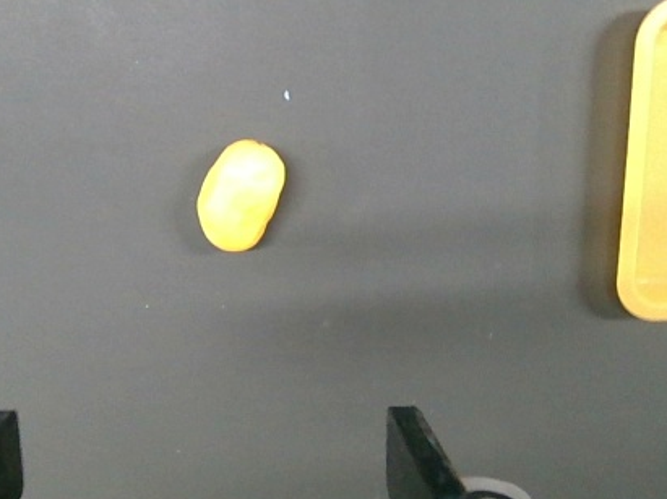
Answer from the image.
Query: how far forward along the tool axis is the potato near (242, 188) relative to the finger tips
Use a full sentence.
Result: The gripper's remaining advance to be level with the potato near (242, 188) is 32.6 cm.
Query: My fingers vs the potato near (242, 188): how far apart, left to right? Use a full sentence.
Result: To be in line with the potato near (242, 188), the fingertips should slide 0.8 cm to the right.
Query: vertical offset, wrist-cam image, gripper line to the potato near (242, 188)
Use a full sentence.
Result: The vertical component of the potato near (242, 188)'s offset from the gripper axis, in the wrist image, is 5.2 cm up.
